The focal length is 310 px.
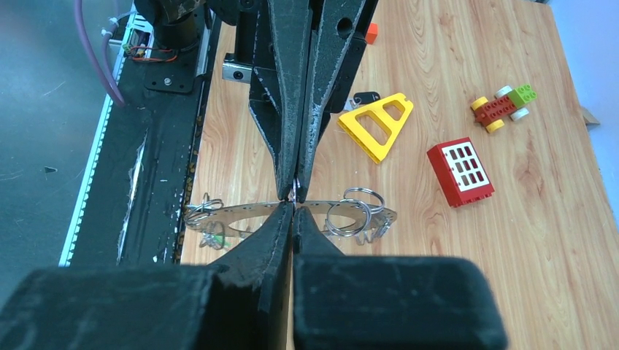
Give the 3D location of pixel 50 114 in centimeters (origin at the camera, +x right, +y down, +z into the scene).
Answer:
(-35.5, -8.1, 43.1)

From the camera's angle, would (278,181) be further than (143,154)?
No

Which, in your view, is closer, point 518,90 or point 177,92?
point 177,92

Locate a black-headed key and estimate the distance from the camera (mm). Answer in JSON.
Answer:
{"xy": [366, 97], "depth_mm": 533}

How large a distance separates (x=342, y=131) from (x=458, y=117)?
221mm

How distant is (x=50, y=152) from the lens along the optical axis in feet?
1.359

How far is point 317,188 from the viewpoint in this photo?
1.529 ft

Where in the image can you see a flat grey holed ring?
(241, 213)

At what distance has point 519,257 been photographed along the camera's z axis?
19.14 inches

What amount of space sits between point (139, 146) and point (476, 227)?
20.44 inches

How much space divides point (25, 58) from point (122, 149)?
20.4 centimetres

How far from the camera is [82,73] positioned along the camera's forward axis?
1.505 ft

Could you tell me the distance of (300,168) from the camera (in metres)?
0.137

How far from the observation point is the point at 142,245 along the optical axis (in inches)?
15.70

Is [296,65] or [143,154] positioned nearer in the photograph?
[296,65]

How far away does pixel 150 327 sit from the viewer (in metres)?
0.030

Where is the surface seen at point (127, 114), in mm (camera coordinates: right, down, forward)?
(-258, -85, 449)

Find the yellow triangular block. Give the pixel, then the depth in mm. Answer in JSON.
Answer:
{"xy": [375, 126], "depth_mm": 519}

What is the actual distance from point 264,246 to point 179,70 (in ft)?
1.525

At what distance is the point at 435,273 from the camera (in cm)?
3.3
